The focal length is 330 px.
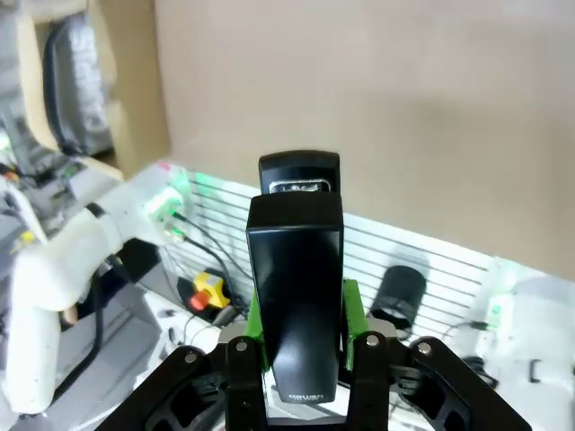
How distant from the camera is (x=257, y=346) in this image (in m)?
0.106

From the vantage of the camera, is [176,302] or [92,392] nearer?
[176,302]

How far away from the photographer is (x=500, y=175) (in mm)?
229

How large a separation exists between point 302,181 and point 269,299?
4.5cm

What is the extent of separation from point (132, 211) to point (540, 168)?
26.64 inches

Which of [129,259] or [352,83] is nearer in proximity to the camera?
[352,83]

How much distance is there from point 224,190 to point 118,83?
14.12 inches

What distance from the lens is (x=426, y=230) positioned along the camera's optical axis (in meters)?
0.298

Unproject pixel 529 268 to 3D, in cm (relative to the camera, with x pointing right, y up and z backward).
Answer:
(35.4, -6.8, -38.1)

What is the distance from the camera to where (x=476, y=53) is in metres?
0.188

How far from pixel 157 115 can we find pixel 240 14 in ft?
0.568

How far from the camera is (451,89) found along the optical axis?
0.214 m

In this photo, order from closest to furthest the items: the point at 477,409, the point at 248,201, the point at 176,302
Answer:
the point at 477,409
the point at 248,201
the point at 176,302

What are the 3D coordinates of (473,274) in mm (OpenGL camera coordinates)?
(289, -81, -447)

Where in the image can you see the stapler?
(297, 269)

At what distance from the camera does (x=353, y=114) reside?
27.1 cm

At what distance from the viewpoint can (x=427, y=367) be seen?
8.7cm

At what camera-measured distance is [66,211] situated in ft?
6.301
